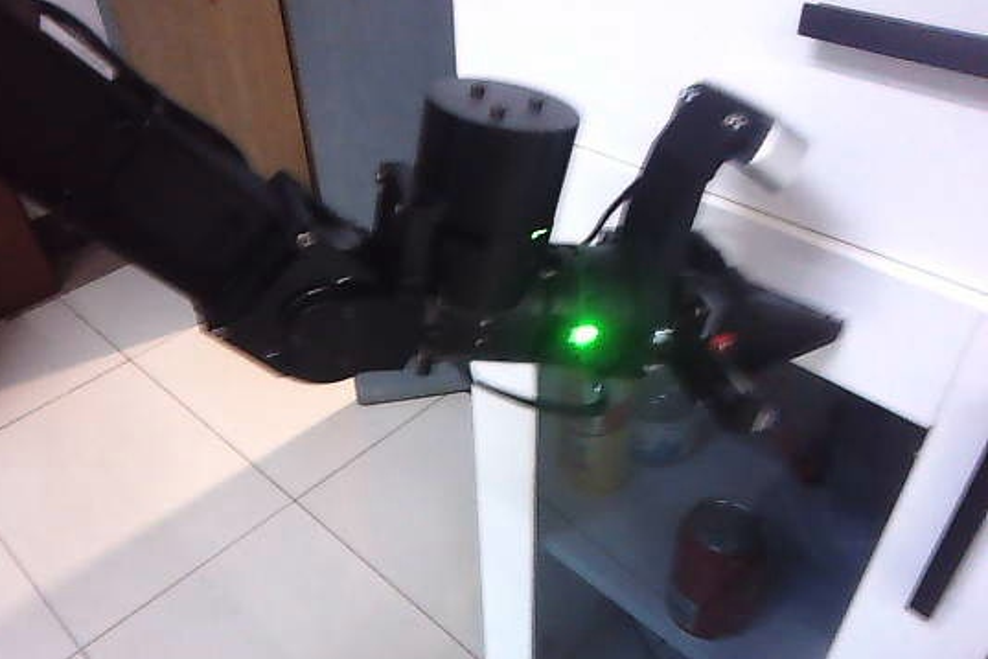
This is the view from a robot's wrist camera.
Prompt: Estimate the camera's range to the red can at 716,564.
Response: I'd say 0.633 m.

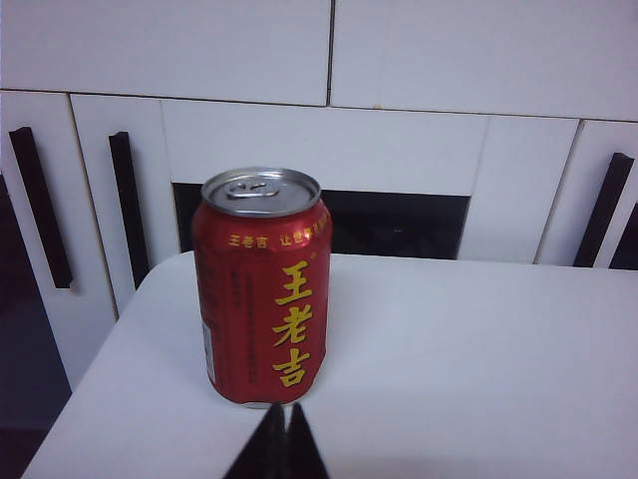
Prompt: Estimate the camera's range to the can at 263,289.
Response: I'd say 0.194 m.

